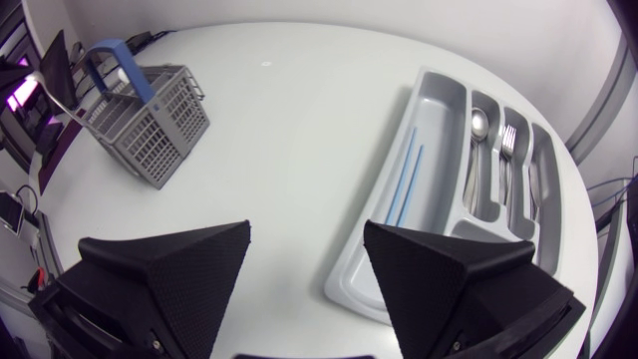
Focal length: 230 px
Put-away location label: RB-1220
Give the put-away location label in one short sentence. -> The put-away location label is RB-1220.
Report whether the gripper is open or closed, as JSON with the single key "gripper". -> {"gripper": "open"}
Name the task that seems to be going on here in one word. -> Sorting
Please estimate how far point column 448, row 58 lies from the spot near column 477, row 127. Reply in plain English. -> The distance is about 275 millimetres.
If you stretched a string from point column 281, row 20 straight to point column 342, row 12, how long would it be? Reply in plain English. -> I get 213 millimetres.
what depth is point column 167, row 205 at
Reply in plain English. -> Roughly 271 millimetres from the viewpoint.
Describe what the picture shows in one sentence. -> A gripper with two black fingers is over a white table that holds a grey basket with a blue handle and a grey cutlery tray with utensils and two blue sticks in it.
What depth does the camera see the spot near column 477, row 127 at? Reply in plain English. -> I'd say 281 millimetres.
